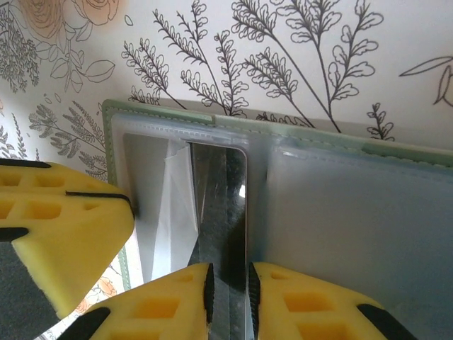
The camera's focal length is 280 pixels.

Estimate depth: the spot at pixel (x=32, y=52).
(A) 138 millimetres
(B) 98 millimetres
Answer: A
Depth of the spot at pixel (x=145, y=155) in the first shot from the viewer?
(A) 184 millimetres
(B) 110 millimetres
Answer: B
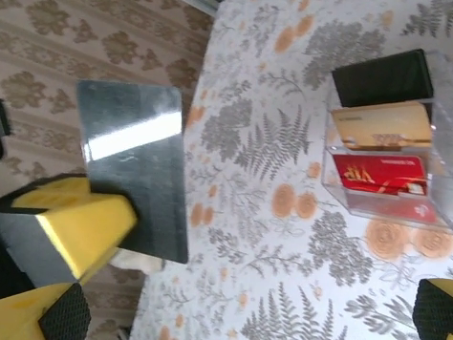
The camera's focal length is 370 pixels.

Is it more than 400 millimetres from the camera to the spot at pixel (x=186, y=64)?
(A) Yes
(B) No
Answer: A
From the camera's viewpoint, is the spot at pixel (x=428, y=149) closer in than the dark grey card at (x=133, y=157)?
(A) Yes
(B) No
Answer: B
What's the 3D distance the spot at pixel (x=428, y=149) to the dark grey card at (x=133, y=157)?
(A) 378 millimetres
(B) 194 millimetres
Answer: B
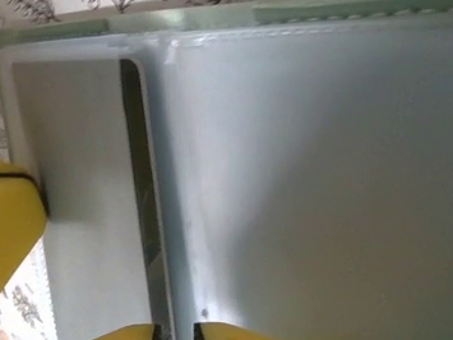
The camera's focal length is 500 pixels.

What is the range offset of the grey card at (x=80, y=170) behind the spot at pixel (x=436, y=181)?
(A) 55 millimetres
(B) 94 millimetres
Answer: A
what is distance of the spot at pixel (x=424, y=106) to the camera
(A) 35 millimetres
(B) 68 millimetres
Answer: B
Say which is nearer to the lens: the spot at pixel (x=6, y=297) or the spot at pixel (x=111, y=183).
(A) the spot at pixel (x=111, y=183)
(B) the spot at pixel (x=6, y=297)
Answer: A
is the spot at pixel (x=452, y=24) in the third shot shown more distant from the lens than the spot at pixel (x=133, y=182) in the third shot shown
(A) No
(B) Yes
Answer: A
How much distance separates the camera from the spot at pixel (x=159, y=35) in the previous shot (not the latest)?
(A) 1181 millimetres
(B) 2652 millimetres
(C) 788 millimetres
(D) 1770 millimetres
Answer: C
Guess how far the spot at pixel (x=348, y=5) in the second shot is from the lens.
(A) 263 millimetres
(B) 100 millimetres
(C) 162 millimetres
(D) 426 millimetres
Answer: D
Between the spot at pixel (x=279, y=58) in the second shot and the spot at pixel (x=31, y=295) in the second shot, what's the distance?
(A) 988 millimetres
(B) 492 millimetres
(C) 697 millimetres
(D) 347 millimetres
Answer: B
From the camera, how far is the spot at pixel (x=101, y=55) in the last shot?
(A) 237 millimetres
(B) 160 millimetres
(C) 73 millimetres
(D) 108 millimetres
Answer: D
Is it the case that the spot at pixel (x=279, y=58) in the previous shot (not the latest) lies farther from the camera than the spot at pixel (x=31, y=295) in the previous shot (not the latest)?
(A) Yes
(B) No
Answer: A
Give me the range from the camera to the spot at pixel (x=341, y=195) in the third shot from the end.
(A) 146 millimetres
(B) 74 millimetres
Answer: B
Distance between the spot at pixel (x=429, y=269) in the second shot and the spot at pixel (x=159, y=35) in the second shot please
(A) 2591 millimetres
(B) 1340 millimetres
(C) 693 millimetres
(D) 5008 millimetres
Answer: C
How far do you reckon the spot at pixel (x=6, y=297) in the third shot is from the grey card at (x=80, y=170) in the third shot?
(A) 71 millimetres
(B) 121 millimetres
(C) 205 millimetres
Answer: B
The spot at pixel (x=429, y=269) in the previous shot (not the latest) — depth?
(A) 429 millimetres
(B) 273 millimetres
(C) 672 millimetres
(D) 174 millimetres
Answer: B
